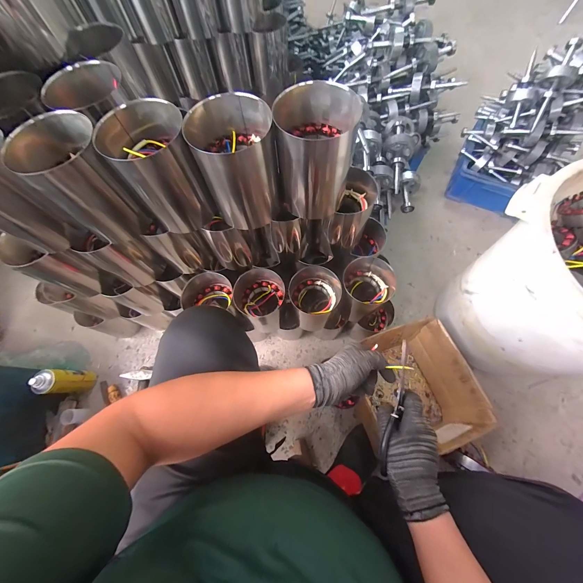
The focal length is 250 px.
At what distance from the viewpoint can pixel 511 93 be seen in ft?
2.57

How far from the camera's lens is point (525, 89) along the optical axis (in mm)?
762

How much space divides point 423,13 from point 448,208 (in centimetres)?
117.1

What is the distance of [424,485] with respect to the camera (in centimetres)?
34.6

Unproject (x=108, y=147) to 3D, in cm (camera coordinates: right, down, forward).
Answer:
(-27.2, -21.5, 37.9)

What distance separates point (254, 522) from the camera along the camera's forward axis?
28.5 centimetres

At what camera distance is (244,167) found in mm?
380

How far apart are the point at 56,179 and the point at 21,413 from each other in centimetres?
65.0

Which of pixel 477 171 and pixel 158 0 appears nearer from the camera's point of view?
pixel 158 0

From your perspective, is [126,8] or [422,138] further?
[422,138]

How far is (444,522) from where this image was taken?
322 millimetres

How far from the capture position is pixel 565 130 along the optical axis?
0.77 meters

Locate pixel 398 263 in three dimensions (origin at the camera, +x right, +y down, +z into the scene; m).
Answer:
(0.384, -0.099, 0.916)

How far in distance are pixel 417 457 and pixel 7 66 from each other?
0.89 meters

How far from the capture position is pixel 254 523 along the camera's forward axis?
28.4 centimetres

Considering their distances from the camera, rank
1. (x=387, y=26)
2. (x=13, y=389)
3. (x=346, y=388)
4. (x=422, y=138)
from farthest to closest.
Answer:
1. (x=422, y=138)
2. (x=387, y=26)
3. (x=13, y=389)
4. (x=346, y=388)

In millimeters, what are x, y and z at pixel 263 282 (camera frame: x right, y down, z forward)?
(-74, -23, 675)

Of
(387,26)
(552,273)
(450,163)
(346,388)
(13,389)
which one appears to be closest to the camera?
(346,388)

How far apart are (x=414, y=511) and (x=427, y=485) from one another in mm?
37

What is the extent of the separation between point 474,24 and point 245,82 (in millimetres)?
1521

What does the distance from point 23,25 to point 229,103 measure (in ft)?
1.15

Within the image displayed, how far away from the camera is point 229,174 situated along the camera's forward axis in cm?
38.6

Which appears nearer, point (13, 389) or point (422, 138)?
point (13, 389)
